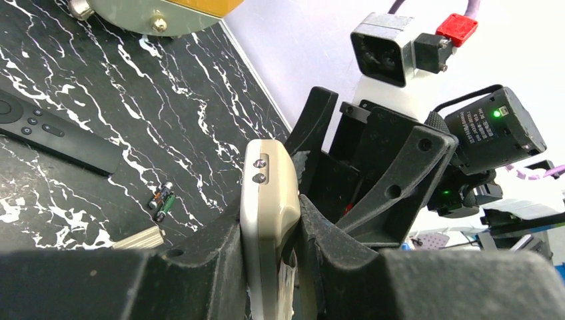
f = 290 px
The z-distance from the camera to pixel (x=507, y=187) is 13.2 in.
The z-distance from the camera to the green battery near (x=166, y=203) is 15.0 in.
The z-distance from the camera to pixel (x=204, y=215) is 17.1 in.
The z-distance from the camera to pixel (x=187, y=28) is 17.8 in.
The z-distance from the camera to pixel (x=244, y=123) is 23.4 in.
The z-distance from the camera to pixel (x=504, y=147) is 8.2 in.
